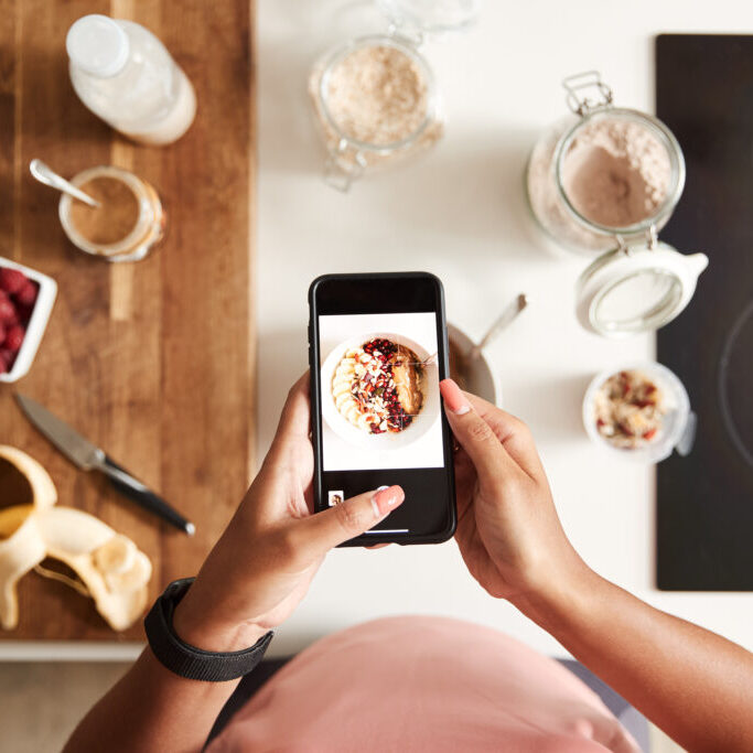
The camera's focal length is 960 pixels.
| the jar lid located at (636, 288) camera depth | 65.8 cm |
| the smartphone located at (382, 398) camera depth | 59.3 cm |
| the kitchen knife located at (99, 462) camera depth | 69.8 cm |
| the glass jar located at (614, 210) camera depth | 66.6 cm |
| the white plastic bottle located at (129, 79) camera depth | 64.6 cm |
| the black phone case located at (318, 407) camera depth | 59.4 cm |
